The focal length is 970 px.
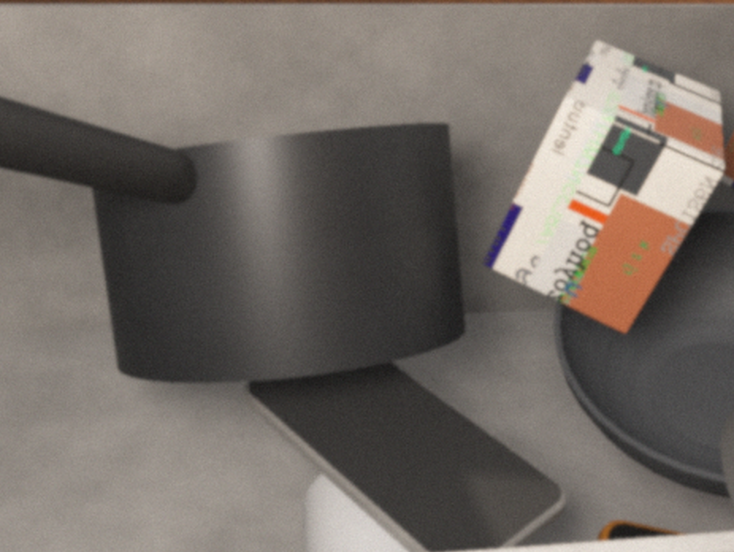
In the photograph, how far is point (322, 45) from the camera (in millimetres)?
555

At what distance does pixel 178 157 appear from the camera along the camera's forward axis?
1.205ft

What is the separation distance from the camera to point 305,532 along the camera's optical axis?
0.440m

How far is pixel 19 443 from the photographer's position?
532 millimetres

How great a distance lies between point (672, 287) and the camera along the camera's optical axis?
21.55 inches

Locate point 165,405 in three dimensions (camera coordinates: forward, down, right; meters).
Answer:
(0.572, 0.077, -0.119)

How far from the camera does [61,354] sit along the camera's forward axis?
601 millimetres

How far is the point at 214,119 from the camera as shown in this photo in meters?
0.565

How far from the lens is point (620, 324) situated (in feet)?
1.372

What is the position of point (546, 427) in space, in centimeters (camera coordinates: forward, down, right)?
(59.3, 8.8, 10.4)

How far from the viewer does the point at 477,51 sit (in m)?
0.579

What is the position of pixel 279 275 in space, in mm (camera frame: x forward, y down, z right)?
(380, 0, -34)
